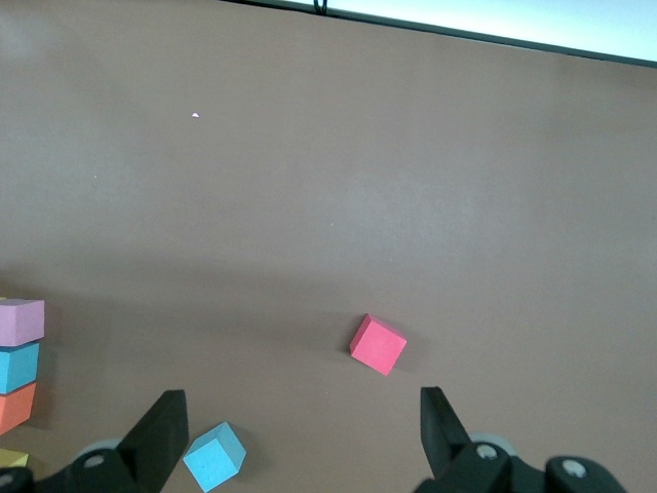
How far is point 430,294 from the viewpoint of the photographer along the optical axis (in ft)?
2.038

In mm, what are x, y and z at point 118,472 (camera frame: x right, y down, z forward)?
(-52, 56, 97)

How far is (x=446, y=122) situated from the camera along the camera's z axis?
616 mm

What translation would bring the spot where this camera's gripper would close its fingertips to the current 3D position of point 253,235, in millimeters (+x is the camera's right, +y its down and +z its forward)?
(-111, -79, 460)

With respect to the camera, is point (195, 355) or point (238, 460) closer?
point (238, 460)

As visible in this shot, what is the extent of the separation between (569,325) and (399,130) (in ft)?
1.325

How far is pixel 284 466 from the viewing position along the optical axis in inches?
24.81

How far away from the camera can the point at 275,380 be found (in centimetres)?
62.8

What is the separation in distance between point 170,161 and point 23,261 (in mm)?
288

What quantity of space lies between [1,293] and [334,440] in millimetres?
584

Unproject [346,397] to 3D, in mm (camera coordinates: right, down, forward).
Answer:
(25, 237, 626)

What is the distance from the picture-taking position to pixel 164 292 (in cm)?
62.8

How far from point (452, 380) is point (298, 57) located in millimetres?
562

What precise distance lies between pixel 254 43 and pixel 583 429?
0.800 metres

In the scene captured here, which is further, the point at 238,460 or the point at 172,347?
the point at 172,347

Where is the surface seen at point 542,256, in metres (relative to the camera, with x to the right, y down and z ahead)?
(0.331, 0.013, 0.618)

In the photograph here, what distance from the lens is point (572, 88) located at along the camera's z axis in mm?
612

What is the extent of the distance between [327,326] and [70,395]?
1.414ft

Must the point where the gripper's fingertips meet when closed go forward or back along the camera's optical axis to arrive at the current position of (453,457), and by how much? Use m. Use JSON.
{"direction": "back", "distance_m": 0.053}

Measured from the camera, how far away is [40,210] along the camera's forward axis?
629 mm

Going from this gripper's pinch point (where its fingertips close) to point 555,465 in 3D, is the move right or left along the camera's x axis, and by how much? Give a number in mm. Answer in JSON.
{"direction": "right", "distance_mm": 66}

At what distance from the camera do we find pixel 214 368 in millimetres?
629

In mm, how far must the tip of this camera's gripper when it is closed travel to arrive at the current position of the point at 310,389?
492

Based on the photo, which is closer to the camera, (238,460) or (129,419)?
(238,460)

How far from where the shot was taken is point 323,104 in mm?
619
